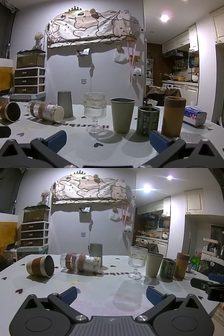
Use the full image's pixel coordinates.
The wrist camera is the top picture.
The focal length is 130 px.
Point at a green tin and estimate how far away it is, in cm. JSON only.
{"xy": [148, 120], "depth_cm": 37.2}
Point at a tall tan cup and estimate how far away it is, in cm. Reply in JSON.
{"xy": [173, 116], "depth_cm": 35.5}
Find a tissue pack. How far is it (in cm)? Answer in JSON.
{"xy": [195, 116], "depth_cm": 41.9}
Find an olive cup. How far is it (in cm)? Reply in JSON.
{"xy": [122, 115], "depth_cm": 39.6}
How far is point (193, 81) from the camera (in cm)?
193.2
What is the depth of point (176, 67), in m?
3.15
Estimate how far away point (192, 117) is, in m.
0.43
